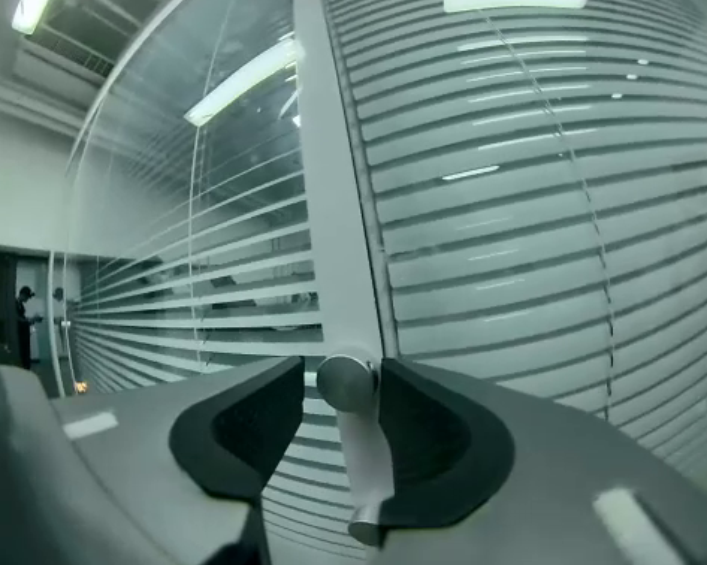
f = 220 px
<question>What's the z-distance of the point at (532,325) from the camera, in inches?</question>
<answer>4.1 in</answer>
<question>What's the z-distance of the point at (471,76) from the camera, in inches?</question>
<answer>4.1 in</answer>
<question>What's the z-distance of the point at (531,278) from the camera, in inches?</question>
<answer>4.1 in</answer>
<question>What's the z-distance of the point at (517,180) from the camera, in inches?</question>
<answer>4.2 in</answer>
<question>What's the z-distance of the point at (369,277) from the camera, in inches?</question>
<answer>4.7 in</answer>
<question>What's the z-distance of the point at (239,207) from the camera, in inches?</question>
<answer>7.7 in</answer>
